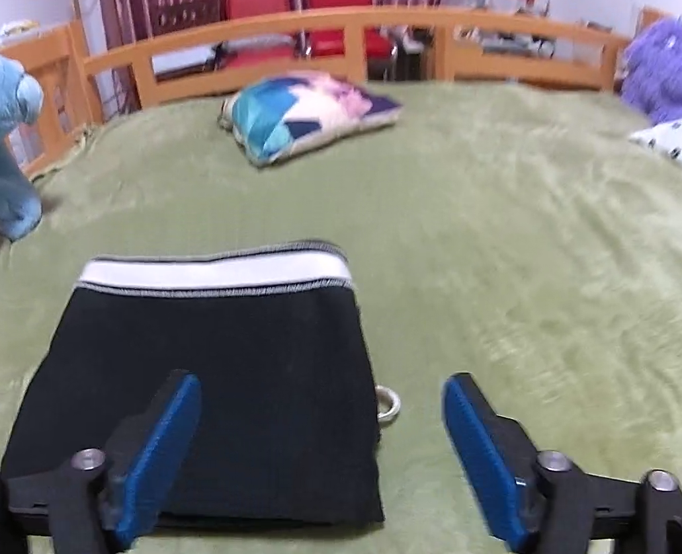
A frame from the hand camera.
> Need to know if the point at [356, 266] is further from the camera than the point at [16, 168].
nope
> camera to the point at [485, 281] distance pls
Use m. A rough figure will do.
0.47 metres
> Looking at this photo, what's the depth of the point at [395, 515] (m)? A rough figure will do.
0.27 metres
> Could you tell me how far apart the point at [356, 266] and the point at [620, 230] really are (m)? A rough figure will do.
0.43 metres
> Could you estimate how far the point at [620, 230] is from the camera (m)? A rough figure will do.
0.54 metres
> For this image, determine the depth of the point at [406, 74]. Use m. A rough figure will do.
1.85 metres
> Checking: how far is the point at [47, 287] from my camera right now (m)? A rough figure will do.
0.51 metres
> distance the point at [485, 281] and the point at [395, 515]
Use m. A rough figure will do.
0.30 metres
